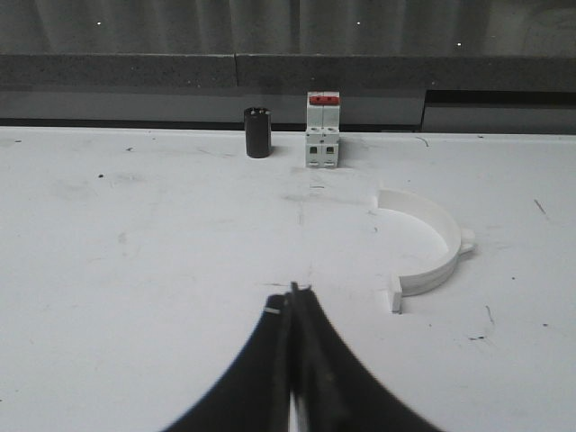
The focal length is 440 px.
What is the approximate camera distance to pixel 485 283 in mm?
340

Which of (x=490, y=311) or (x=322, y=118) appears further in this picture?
(x=322, y=118)

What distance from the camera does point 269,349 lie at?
84 millimetres

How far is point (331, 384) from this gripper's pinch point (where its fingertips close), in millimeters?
44

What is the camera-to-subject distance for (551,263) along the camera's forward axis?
35.7 centimetres

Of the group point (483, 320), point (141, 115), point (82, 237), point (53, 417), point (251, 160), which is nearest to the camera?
point (53, 417)

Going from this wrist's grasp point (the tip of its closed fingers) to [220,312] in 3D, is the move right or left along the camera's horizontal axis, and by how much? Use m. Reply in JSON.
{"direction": "left", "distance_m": 0.049}

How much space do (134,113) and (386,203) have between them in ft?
1.154

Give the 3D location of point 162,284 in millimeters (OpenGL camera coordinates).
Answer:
(-95, -61, -343)

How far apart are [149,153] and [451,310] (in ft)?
1.218

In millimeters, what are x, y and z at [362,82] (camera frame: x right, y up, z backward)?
(90, 144, -520)

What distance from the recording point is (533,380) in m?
0.271

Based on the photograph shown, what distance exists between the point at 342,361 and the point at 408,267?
29.1cm

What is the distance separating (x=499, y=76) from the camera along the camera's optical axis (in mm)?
500

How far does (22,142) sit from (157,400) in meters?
0.424

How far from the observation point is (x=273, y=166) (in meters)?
0.493

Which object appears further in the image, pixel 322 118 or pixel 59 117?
pixel 59 117

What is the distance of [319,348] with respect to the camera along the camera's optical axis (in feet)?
0.276

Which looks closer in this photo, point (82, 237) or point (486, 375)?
point (486, 375)

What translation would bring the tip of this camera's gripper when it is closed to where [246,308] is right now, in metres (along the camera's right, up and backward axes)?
(-0.031, -0.043, -0.206)

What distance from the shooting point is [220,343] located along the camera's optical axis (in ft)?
0.974

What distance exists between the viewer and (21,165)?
504 millimetres

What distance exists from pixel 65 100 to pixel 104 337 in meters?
0.388

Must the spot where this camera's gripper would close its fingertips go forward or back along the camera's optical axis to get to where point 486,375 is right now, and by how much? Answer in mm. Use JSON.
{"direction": "forward", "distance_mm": 158}

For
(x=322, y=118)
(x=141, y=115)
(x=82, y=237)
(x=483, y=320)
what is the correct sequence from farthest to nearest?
1. (x=141, y=115)
2. (x=322, y=118)
3. (x=82, y=237)
4. (x=483, y=320)

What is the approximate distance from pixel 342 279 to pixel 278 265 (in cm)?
5.3

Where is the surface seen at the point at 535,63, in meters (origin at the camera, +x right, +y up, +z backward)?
(0.273, 0.155, -0.487)
